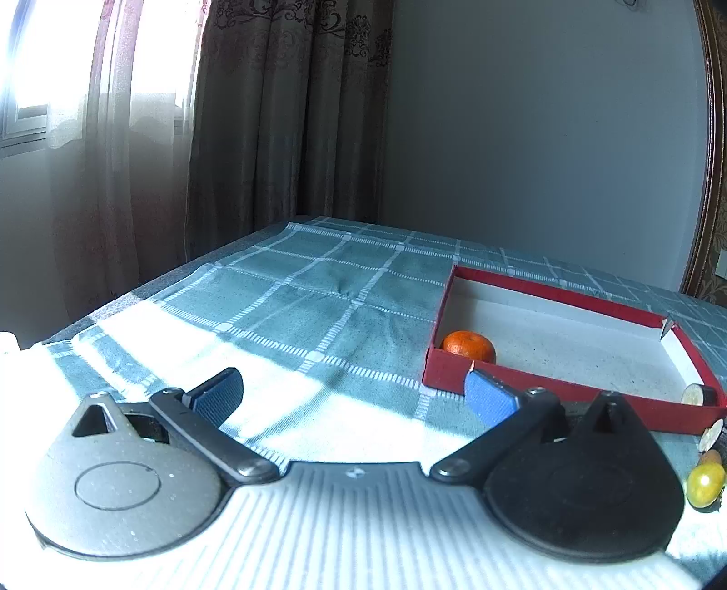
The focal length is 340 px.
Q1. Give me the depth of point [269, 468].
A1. 6.2 cm

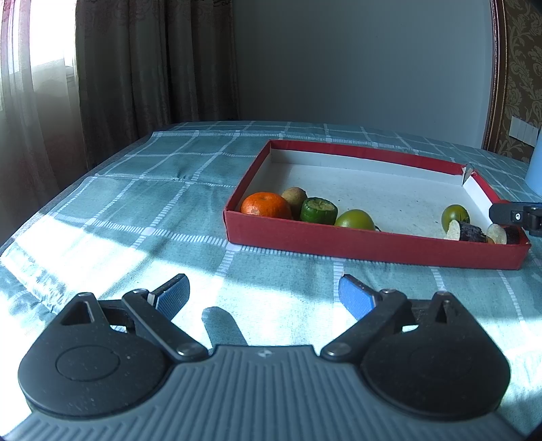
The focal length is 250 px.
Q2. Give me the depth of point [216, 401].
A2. 4.3 cm

